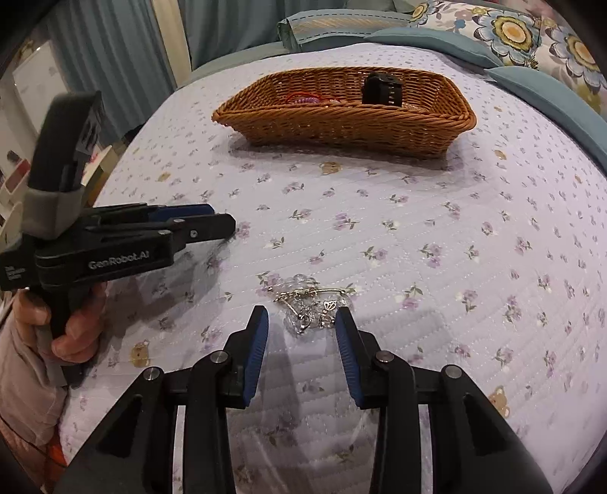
The depth of the point at (x=178, y=82) is 144 centimetres.
The distance between the lens and the point at (x=288, y=141) is 25 centimetres.
The point at (x=347, y=279) lies at roughly 15 centimetres from the camera.
The camera is separated from the point at (x=194, y=387) by 6 centimetres.
From the camera's viewpoint, the farther of the point at (x=208, y=66) and the point at (x=234, y=321) is the point at (x=208, y=66).
The camera sees the point at (x=293, y=280) at a depth of 15 centimetres.
A string stretched from the point at (x=234, y=321) to the point at (x=194, y=387) would measure 8 centimetres.
